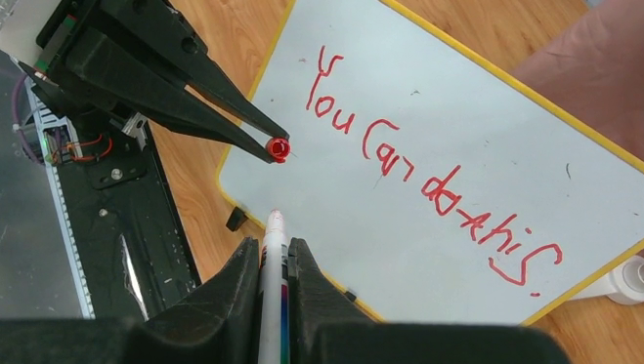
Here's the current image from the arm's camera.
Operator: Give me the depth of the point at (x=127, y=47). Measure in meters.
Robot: 0.201 m
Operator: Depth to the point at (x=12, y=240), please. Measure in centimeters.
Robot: 47.4 cm
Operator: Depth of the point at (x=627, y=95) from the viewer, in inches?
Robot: 17.9 in
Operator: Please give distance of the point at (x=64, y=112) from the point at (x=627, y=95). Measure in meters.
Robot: 0.589 m
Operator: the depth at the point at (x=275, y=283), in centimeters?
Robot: 11.8 cm
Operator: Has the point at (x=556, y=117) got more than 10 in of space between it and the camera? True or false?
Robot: True
